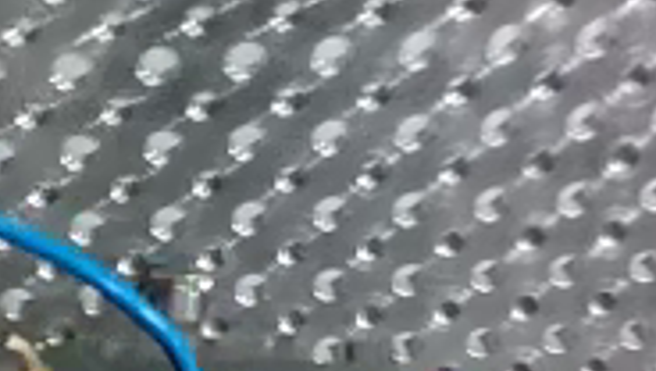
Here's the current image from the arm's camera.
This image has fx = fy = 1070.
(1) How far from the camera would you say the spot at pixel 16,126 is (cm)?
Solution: 24.5 cm
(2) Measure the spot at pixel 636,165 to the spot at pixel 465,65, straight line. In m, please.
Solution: 0.050 m
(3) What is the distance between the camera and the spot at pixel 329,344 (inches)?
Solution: 11.0 in
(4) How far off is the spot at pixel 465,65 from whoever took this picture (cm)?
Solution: 25.3 cm
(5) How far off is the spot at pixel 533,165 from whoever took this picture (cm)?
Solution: 26.6 cm
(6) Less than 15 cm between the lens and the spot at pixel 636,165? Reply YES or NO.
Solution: NO
